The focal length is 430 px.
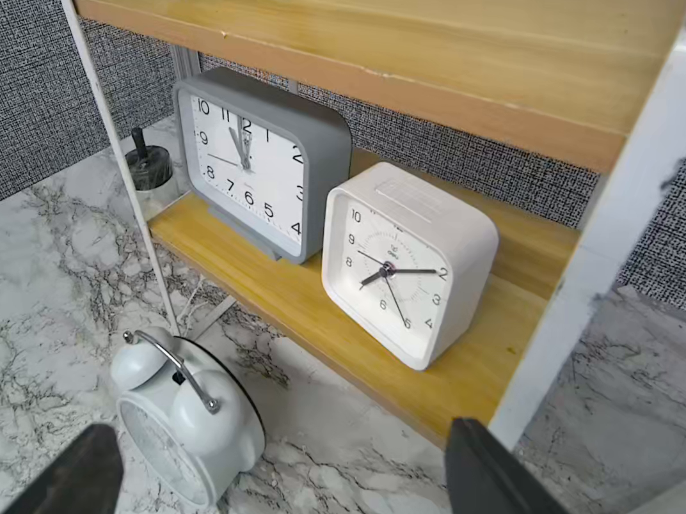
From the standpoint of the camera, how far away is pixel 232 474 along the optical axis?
32.7 cm

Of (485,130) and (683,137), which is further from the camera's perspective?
(485,130)

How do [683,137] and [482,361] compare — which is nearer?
[683,137]

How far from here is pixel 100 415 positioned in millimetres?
409

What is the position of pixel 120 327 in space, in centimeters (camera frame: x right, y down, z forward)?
(-26.0, 7.5, 47.7)

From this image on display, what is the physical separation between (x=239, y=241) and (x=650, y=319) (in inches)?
17.43

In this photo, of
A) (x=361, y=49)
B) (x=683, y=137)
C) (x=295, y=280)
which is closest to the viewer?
(x=683, y=137)

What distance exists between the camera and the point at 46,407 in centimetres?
41.0

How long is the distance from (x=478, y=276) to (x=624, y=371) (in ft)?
1.038

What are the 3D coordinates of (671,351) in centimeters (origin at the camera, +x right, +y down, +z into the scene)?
(31.6, 8.2, 48.6)

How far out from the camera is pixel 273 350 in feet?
1.535

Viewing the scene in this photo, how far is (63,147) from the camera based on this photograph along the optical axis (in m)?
0.735

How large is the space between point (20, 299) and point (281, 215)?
1.346 ft

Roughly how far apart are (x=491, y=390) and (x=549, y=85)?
0.584 feet

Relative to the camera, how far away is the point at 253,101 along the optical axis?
10.95 inches

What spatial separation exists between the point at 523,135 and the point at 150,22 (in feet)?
0.589

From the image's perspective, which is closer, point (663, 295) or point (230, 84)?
point (230, 84)

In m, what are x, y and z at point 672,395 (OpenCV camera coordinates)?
(0.294, 0.113, 0.456)

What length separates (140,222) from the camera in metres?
0.334

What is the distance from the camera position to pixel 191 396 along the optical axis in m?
0.287

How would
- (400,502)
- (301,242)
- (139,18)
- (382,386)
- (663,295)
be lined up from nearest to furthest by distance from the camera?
(139,18) → (382,386) → (301,242) → (400,502) → (663,295)

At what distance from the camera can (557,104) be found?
12.7 centimetres

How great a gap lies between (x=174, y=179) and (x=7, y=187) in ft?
1.381
